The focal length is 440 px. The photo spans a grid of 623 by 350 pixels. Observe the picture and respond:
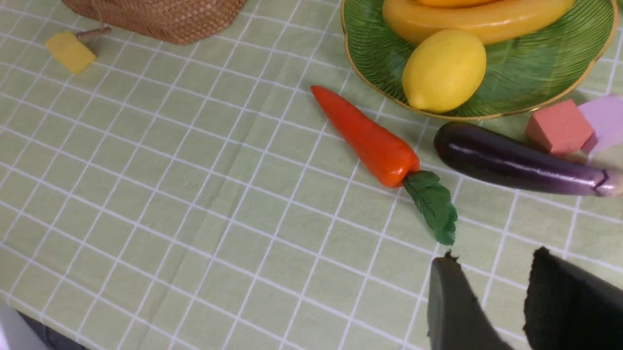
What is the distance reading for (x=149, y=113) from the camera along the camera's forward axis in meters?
0.511

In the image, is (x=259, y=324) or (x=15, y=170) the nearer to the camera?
(x=259, y=324)

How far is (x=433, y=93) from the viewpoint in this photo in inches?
15.05

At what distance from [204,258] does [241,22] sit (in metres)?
0.287

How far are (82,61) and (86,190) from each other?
0.172 meters

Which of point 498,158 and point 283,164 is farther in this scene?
point 283,164

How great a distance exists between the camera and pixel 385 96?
0.411 metres

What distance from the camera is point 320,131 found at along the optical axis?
456 millimetres

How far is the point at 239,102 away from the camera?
1.612ft

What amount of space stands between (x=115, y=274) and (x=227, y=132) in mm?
184

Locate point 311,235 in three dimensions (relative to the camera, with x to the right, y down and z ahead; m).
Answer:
(-0.009, 0.050, 0.417)

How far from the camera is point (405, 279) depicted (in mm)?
385

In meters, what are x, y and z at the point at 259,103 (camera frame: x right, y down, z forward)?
(-0.067, -0.088, 0.485)

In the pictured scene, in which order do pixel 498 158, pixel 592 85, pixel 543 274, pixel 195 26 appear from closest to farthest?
pixel 543 274
pixel 498 158
pixel 592 85
pixel 195 26

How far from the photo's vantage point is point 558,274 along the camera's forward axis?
10.7cm

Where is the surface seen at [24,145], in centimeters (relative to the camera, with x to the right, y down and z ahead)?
(-35.7, -4.5, 53.4)

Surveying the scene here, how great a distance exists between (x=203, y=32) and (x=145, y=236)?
9.67 inches

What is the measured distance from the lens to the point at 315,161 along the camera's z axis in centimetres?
44.5

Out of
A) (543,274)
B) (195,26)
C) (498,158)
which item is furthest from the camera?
(195,26)

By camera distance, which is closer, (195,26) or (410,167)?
(410,167)

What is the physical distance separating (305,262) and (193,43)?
30.8 centimetres

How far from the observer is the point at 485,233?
15.12 inches

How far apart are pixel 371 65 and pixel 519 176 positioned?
183 mm
